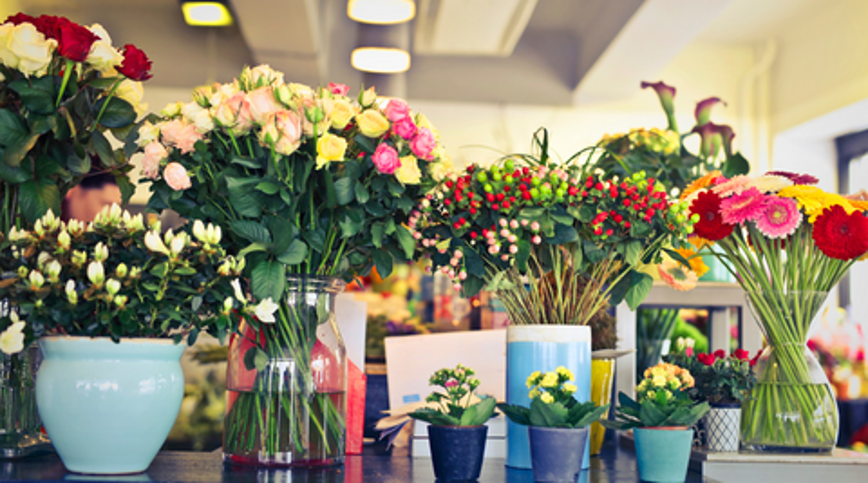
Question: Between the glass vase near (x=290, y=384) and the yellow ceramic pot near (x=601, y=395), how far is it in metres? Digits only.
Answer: 0.57

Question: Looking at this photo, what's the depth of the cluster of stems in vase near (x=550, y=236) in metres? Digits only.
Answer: 1.66

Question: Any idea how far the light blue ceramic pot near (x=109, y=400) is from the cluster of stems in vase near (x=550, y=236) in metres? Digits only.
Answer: 0.70

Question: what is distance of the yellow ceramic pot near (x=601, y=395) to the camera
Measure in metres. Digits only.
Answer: 1.87

